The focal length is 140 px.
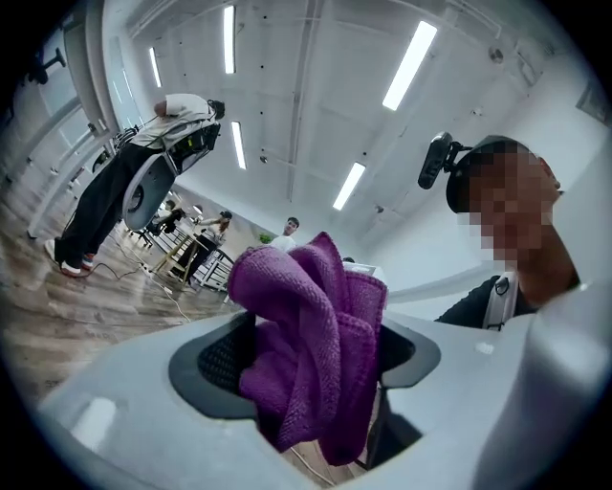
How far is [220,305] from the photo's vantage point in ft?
7.355

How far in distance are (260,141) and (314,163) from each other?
1568mm

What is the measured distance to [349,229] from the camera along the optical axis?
407.7 centimetres

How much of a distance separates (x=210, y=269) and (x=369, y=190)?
4012 millimetres

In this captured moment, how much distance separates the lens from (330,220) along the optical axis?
4242 mm

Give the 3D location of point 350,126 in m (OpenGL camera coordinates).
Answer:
(0.731, 2.023, -2.108)

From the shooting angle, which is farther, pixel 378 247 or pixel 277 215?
pixel 277 215

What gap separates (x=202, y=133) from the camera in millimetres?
664

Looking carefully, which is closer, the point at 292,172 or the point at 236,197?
the point at 292,172

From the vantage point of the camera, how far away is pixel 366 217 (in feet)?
11.207

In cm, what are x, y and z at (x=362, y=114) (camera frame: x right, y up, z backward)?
(88.4, 208.7, -183.7)

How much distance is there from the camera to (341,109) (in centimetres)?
192.1

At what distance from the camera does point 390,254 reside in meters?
2.792

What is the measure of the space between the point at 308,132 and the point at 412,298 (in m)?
3.490

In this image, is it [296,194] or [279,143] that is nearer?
[279,143]

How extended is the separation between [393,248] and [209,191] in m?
5.533

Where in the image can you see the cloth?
(315, 325)

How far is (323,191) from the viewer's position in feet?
11.682
